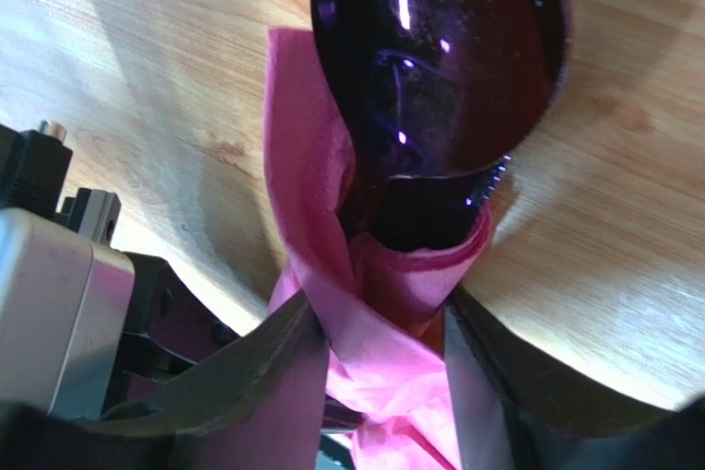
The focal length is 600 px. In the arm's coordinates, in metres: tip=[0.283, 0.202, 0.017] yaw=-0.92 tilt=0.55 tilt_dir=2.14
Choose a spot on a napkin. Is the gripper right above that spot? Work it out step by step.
Napkin: pixel (375, 287)
Where the gripper would land: (392, 295)
Gap right in the picture ≈ 0.003 m
Gap up in the picture ≈ 0.018 m
Picture right, in the arm's axes = (cos(yaw), sin(yaw)) = (cos(-0.92), sin(-0.92)) = (0.606, -0.796)
Picture up, in the arm's axes = (-sin(yaw), cos(yaw)) = (0.796, 0.606)
Move = gap right × picture right + gap up × picture up = 0.003 × (0.606, -0.796) + 0.018 × (0.796, 0.606) = (0.016, 0.009) m
New position = tip + move = (0.283, 0.202) + (0.016, 0.009) = (0.299, 0.211) m
Distance to move = √(0.016² + 0.009²) = 0.018 m
Lined up (within 0.02 m)? 0.018 < 0.02, so yes
